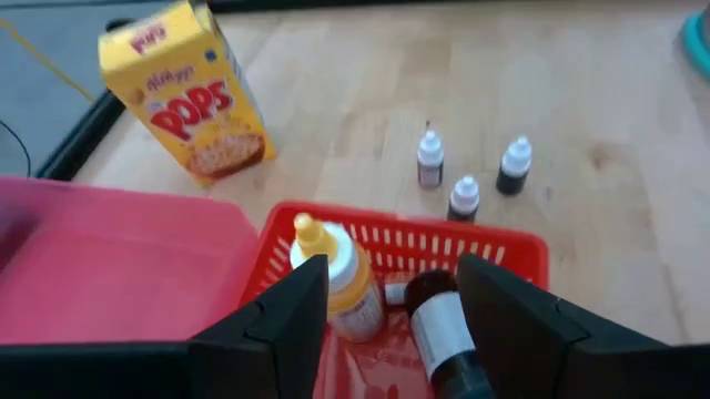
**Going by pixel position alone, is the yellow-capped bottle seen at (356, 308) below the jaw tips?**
Yes

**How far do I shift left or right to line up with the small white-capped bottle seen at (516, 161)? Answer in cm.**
8.9 cm to the right

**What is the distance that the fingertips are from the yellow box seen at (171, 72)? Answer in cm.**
20.1 cm

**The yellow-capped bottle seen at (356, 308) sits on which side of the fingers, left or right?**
Left

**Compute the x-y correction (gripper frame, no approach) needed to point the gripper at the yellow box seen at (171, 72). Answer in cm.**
12.9 cm to the left, 5.6 cm up

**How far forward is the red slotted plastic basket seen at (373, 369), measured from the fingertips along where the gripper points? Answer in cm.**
6.5 cm

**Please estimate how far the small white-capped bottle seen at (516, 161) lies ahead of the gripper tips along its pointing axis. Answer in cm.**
12.6 cm

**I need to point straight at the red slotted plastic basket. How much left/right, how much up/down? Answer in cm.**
0.2 cm to the left, 10.5 cm down

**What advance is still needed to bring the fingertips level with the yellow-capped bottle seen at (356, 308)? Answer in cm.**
4.5 cm

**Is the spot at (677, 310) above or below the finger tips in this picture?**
Below

